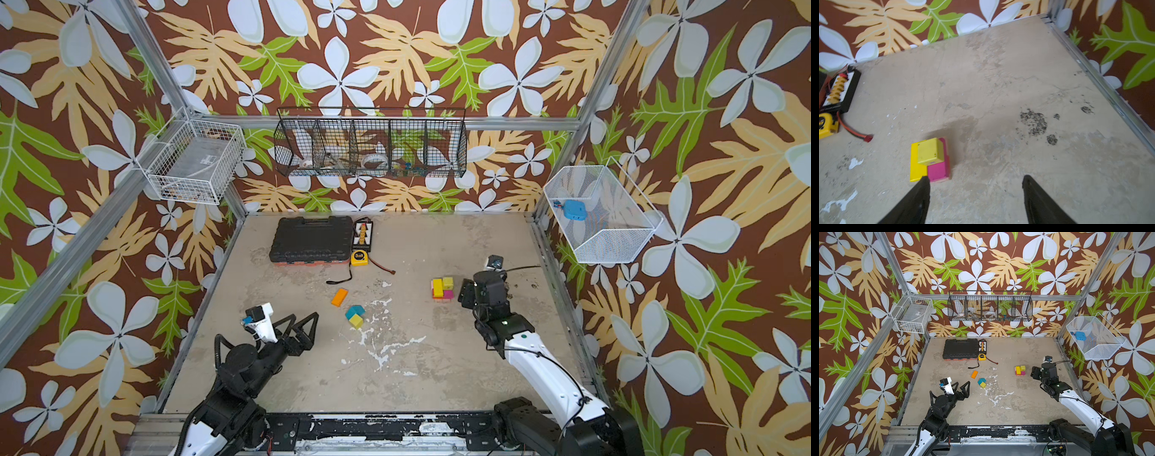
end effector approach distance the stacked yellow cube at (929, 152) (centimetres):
7.6
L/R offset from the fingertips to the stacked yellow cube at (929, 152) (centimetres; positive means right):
-6.4
